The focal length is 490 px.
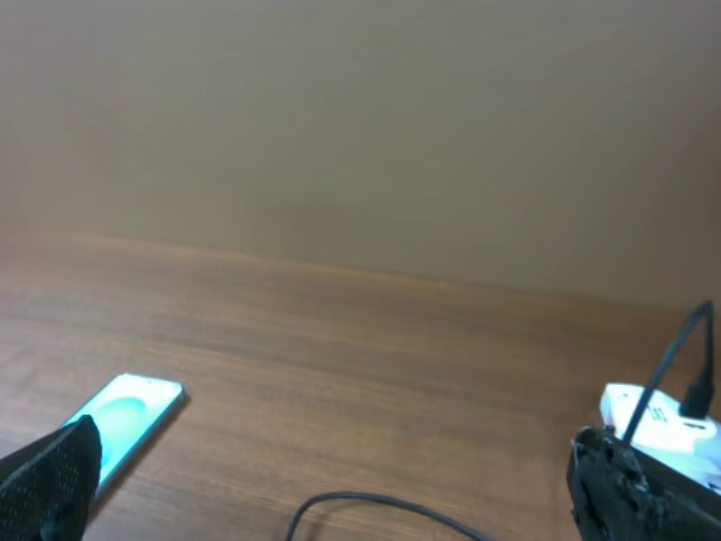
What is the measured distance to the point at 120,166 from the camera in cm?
68.1

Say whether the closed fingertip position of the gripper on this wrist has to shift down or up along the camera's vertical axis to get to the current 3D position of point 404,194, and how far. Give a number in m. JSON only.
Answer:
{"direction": "up", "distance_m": 0.130}

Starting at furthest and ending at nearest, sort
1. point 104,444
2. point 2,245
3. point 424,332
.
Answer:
point 2,245
point 424,332
point 104,444

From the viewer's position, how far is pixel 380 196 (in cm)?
62.3

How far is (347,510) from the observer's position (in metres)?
0.32

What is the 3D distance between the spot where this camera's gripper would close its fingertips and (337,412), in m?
0.32

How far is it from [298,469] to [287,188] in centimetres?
39.2

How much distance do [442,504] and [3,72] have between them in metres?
0.78

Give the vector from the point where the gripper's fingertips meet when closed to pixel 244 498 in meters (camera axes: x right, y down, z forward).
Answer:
(-0.074, 0.119, 0.230)

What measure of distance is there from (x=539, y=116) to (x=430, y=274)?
231 millimetres

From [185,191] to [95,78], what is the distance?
188mm

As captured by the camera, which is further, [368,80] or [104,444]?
[368,80]

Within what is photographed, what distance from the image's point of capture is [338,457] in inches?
14.25

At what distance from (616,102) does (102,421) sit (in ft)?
1.90

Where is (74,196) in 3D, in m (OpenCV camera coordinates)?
(-0.438, -0.114, 0.719)

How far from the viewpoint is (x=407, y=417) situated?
1.338 feet

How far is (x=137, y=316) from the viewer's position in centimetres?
52.8

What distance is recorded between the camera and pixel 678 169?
54.2cm

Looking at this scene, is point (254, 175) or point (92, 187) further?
point (92, 187)

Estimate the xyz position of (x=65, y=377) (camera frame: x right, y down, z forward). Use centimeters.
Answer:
(-26.8, 9.7, 42.7)

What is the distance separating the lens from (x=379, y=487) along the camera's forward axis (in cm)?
34.0

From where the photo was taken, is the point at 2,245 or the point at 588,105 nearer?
the point at 588,105

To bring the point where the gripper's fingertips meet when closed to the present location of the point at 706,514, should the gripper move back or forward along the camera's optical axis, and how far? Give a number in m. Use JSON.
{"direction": "back", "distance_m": 0.030}

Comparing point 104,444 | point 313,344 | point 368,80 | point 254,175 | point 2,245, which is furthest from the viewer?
point 2,245

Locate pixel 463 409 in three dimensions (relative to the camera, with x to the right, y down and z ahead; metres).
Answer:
(0.087, 0.118, 0.420)

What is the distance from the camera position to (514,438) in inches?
15.42

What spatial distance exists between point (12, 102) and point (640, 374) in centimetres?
86.9
